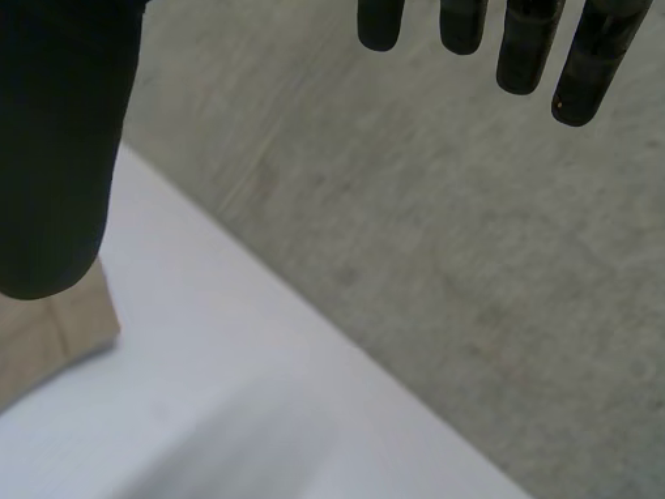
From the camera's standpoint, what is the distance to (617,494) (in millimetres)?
654

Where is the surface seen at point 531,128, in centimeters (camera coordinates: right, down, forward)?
(24.5, -14.9, 62.0)

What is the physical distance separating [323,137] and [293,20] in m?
0.16

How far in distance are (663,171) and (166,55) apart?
686mm

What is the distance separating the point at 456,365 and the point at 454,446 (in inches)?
4.14

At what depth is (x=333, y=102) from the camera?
69.5 centimetres

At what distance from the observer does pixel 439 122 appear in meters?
0.65

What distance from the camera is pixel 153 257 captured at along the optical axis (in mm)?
622

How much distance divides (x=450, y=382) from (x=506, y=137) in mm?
335

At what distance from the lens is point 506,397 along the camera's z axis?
0.68m

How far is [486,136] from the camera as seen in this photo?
0.64 metres

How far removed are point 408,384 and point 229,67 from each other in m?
0.52

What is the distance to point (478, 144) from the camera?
25.32 inches

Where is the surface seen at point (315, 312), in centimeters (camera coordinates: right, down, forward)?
(-2.3, 9.0, 73.8)

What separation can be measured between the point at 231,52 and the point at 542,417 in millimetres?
657

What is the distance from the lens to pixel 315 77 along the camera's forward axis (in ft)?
2.29

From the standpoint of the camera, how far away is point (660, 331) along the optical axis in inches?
23.94

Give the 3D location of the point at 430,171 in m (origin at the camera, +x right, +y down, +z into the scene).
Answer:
(0.129, -0.102, 0.668)
